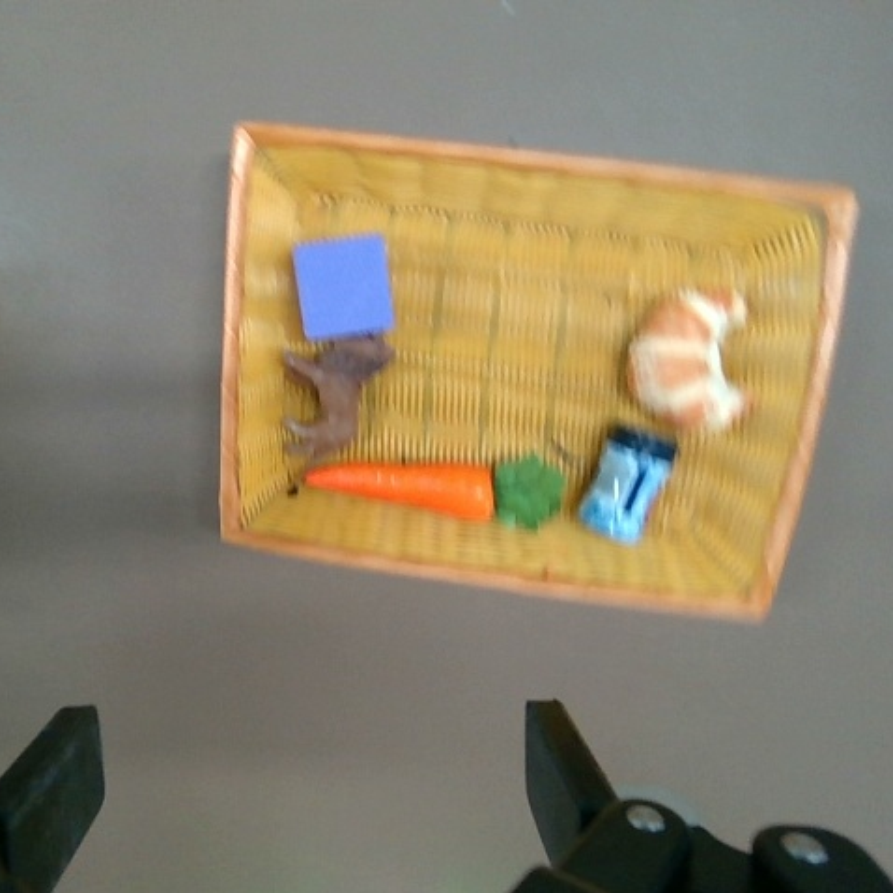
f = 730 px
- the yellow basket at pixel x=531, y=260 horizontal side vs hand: right
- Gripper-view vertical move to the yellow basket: up
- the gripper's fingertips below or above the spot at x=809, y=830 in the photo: above
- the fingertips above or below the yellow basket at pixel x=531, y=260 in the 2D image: below
